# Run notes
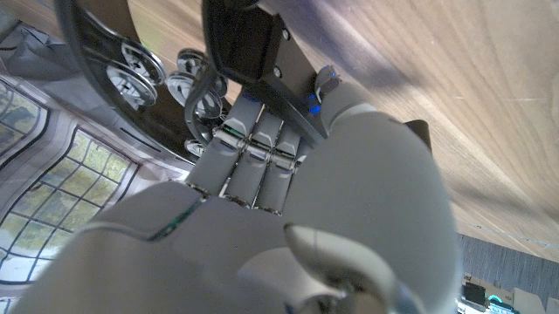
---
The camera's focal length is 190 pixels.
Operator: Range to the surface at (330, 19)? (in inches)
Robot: I'd say 5.6 inches.
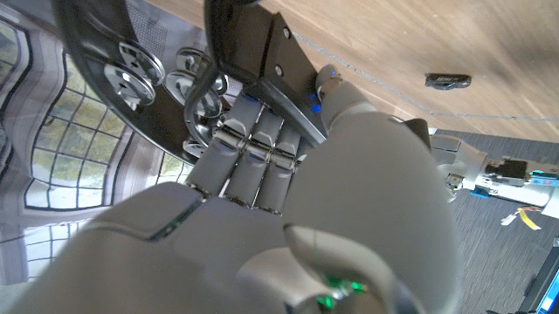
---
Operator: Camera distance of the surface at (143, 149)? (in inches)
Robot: The depth is 22.0 inches.
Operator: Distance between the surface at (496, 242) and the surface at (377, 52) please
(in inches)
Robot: I'd say 76.3 inches.
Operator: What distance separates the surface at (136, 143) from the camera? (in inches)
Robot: Approximately 21.9 inches.
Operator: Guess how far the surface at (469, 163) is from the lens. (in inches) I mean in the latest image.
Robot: Roughly 13.1 inches.
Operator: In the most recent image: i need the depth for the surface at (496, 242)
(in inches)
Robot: 57.8 inches.
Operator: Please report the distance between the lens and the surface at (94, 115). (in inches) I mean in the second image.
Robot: About 20.4 inches.
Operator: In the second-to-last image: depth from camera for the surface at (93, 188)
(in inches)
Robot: Roughly 21.4 inches from the viewpoint.
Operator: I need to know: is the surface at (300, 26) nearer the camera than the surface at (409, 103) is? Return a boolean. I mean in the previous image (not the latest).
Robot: true
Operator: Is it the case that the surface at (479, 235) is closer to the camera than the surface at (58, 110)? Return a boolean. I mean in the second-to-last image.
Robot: false
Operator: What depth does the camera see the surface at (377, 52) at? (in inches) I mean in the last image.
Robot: Close to 15.6 inches.
